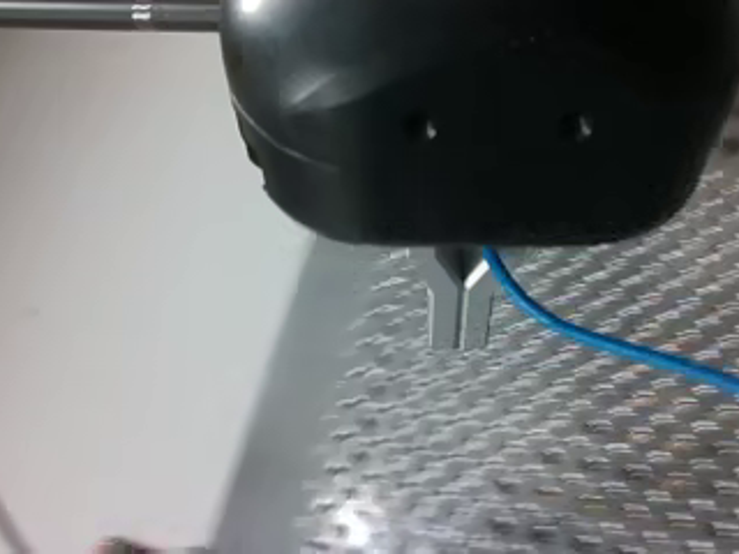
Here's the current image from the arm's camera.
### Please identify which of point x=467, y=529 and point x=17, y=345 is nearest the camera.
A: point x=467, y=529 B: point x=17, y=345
A

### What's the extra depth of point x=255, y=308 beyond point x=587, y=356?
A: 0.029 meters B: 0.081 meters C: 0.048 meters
B

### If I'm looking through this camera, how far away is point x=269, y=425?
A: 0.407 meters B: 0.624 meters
A

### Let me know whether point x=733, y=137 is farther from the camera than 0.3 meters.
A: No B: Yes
B

